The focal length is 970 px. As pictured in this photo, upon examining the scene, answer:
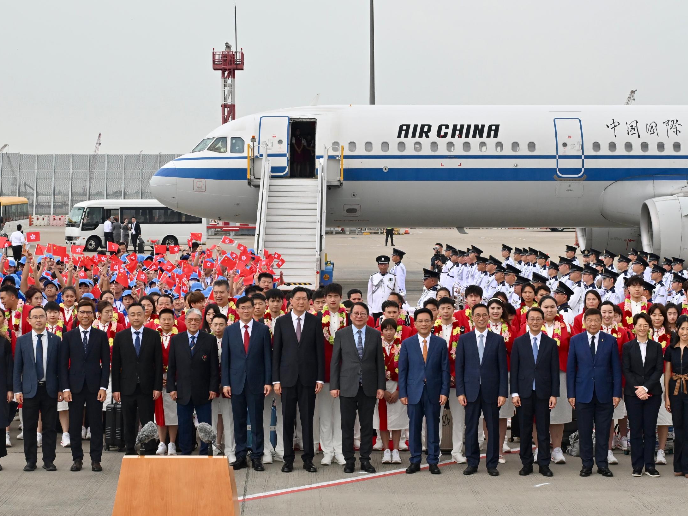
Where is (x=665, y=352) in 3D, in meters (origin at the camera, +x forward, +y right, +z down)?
(8.58, 2.88, 0.85)

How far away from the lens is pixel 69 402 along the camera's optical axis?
8.96 m

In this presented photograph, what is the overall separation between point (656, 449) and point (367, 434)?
278 centimetres

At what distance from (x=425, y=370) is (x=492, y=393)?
631 millimetres

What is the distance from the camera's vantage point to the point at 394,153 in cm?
2180

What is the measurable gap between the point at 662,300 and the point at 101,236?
30927 millimetres

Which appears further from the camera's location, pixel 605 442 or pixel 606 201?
pixel 606 201

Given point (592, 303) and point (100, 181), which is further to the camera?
point (100, 181)

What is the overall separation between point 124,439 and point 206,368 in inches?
43.9

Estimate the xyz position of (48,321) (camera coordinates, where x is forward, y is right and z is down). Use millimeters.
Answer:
(9058, -2748, 586)

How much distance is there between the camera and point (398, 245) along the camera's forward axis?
48.2m

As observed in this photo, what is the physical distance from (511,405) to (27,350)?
4.41 meters

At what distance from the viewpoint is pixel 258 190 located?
22498 mm

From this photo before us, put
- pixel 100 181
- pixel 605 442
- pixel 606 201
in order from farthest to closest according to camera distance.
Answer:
pixel 100 181 > pixel 606 201 > pixel 605 442

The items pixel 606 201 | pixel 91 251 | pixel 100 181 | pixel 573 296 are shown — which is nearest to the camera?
pixel 573 296

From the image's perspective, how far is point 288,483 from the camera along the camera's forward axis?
8247 mm

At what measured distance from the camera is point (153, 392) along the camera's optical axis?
350 inches

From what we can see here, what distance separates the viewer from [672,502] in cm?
756

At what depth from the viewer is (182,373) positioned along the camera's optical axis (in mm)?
8728

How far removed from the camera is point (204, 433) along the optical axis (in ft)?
15.0

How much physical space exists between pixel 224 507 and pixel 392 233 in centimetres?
4208

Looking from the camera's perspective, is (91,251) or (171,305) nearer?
(171,305)

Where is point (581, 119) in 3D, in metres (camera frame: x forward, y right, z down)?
(22.08, 5.46, -3.19)
